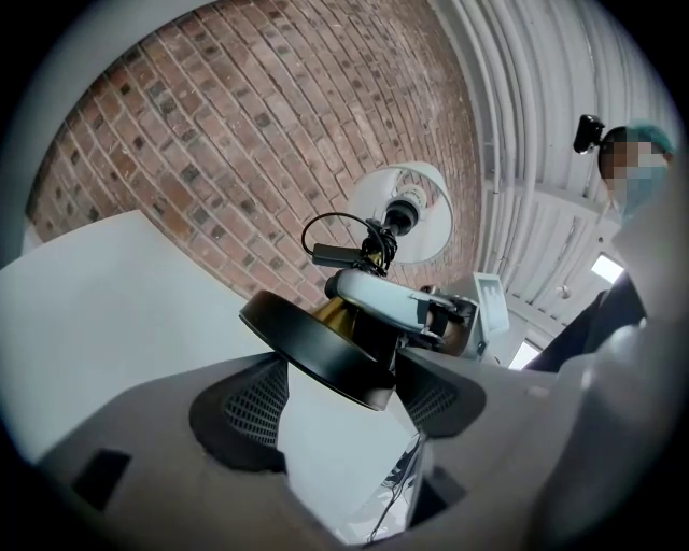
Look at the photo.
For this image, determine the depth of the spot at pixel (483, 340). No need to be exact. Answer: The camera is 11 centimetres from the spot at pixel (483, 340).
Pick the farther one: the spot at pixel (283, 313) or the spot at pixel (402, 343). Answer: The spot at pixel (402, 343) is farther.
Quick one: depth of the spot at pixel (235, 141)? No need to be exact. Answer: Roughly 30 centimetres.
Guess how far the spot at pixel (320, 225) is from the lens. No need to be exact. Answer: Roughly 54 centimetres.
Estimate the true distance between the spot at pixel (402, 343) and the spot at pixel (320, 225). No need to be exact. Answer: The distance is about 48 centimetres.
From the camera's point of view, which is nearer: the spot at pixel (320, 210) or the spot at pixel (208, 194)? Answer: The spot at pixel (208, 194).
